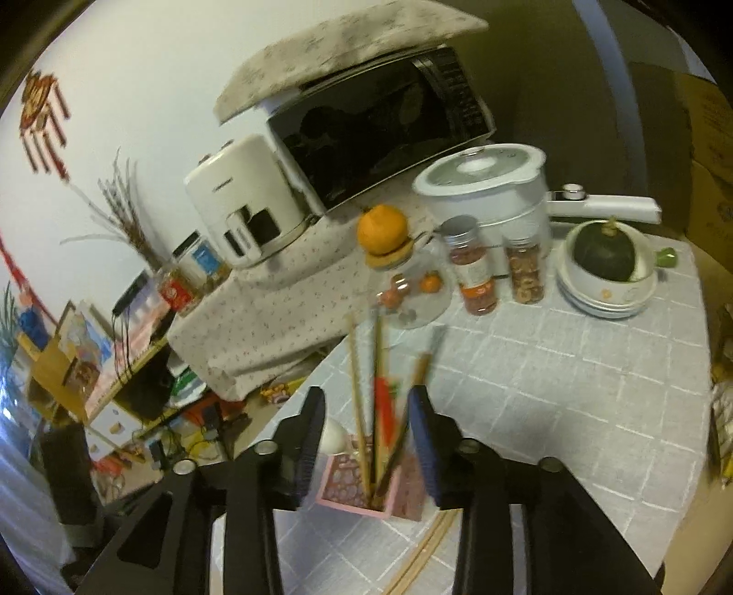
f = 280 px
Question: When you look at this picture and think about how far things are from the camera, which would you say is nearer, pixel [382, 409] or pixel [465, 114]? Tell me briefly.
Answer: Pixel [382, 409], it seems.

Question: From where the camera stands, is pixel [171, 136] or pixel [546, 340] closer? Tell me briefly.
Answer: Looks like pixel [546, 340].

Question: For pixel [150, 300] and pixel [536, 312], whose distance to the camera is larger? Tell me briefly.
Answer: Probably pixel [150, 300].

